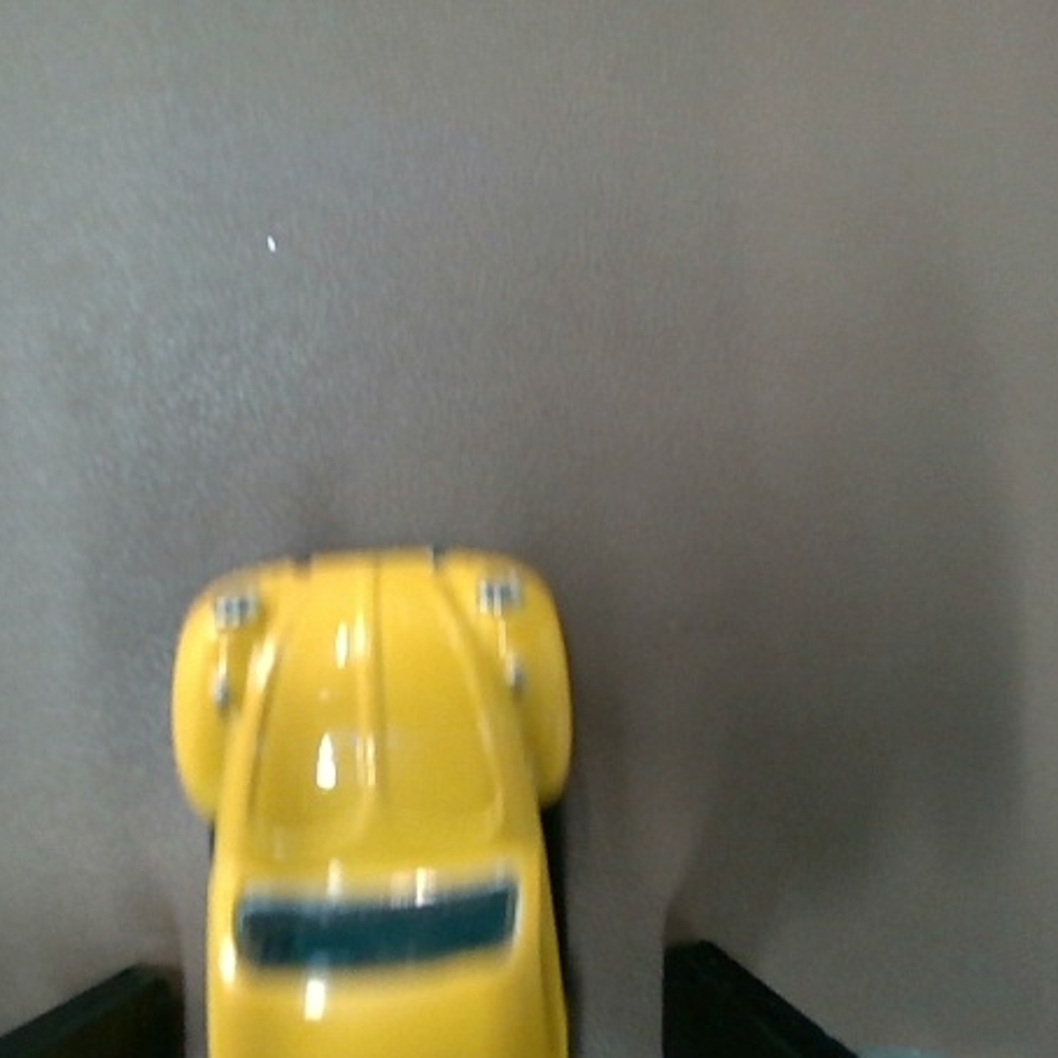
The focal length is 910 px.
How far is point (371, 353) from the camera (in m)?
0.122
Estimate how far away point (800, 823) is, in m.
0.130
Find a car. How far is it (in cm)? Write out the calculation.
Pixel: (369, 704)
Endpoints: (212, 838), (541, 833)
Size in the image = √((541 − 212)² + (838 − 833)²) = 329 px
Real size ≈ 3.7 cm
Distance from the camera = focal length × real size ÷ size in the image = 910 × 3.7 ÷ 329 = 10.2 cm
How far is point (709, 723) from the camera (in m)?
0.128
